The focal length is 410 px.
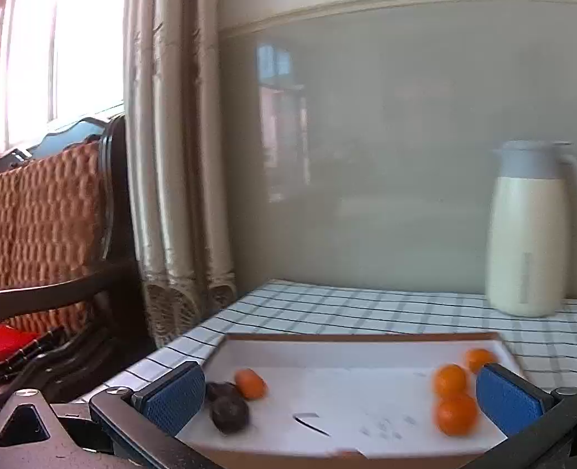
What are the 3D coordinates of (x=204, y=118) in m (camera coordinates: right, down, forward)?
(-0.171, -0.230, 0.794)

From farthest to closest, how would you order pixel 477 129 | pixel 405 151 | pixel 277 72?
1. pixel 277 72
2. pixel 405 151
3. pixel 477 129

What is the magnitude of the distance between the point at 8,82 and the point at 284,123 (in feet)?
5.392

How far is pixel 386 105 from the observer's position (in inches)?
28.22

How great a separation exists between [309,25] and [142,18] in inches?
13.88

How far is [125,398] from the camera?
9.6cm

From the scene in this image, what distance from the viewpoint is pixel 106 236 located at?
2.883 ft

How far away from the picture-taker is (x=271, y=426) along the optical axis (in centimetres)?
37.2

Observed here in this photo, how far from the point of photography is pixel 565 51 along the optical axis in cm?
54.8

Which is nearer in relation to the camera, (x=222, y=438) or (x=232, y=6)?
(x=222, y=438)

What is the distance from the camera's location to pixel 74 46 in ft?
4.110

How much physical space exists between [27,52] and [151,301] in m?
1.435

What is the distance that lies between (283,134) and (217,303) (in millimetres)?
372

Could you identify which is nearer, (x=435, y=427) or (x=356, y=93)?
(x=435, y=427)

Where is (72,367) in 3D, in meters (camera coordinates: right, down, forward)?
(-0.463, 0.265, 0.755)

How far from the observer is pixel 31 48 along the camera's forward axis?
1415 millimetres

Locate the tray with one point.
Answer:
(342,453)

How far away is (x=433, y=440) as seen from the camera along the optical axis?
0.320 metres
